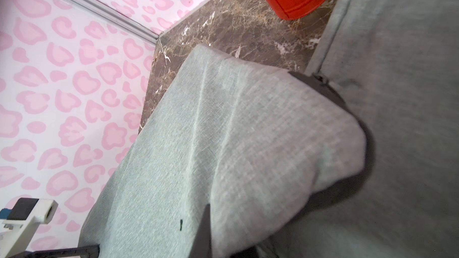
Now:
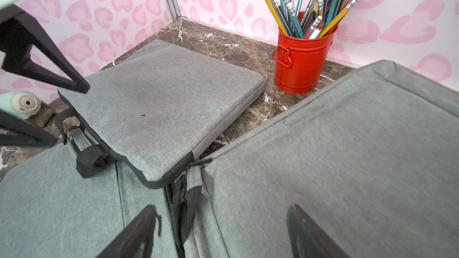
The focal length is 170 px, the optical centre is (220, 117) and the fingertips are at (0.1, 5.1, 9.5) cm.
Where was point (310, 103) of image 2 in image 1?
[351, 8]
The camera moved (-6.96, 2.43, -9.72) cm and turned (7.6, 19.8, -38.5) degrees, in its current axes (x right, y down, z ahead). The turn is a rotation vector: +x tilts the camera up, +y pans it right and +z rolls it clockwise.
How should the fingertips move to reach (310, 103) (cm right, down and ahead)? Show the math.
Match in image 1: (351, 8)
Lens distortion: small, but non-square pixels can throw off triangulation
Depth ≈ 26.8 cm
Right of the camera ≈ 14.3 cm
Down from the camera ≈ -2.0 cm
Offset = (right, down, depth) − fingertips = (14.3, -2.0, 26.8) − (0.1, 5.1, 9.5) = (14.2, -7.1, 17.3) cm
Would closing now pinch that exact spot? no
